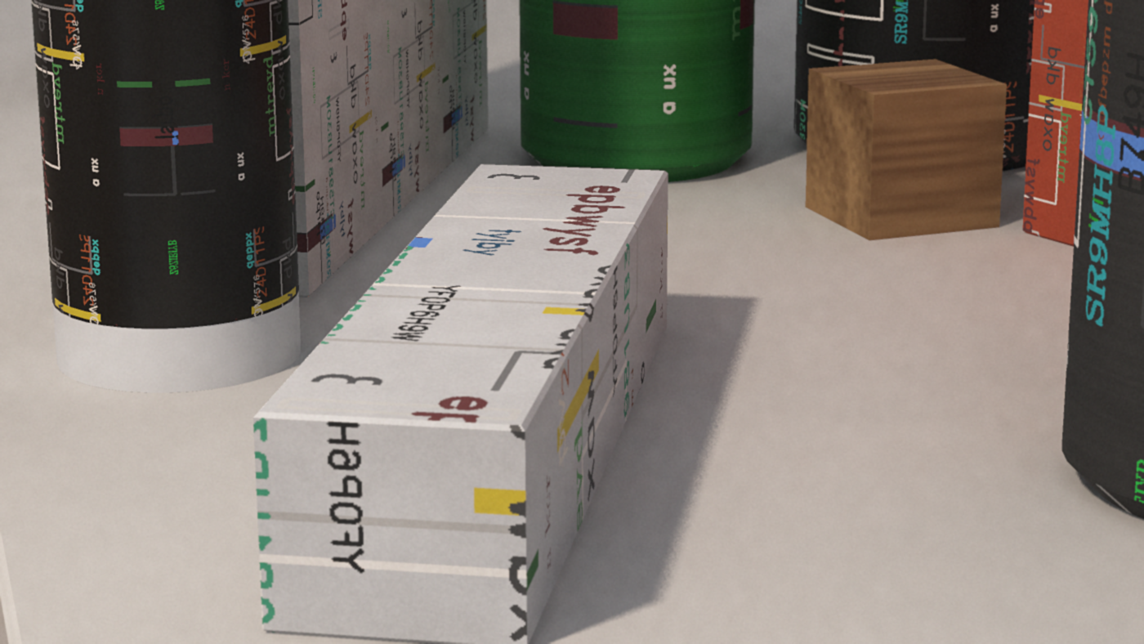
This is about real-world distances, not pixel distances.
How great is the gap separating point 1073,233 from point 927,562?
23.5 cm

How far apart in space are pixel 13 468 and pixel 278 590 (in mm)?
105

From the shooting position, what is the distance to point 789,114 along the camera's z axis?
0.82m

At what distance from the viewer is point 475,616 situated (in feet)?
1.31

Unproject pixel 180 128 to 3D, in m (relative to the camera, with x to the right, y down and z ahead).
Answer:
(-0.085, -0.042, 0.515)

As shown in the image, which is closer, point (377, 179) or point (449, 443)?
point (449, 443)

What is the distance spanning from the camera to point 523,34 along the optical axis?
0.73 meters

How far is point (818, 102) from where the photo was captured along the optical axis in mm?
679

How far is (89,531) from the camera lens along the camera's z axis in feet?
1.48

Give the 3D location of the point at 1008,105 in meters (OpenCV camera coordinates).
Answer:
(0.134, -0.066, 0.724)

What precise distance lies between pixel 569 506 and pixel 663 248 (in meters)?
0.14

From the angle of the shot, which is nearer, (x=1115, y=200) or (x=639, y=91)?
(x=1115, y=200)

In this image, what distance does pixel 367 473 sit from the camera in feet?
1.29

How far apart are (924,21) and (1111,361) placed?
0.28 meters

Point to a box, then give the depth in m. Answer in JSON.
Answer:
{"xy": [463, 412], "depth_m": 0.395}

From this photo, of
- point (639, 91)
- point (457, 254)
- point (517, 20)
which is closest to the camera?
point (457, 254)

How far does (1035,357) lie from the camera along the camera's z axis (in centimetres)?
55.5

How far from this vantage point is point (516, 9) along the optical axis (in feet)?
3.41
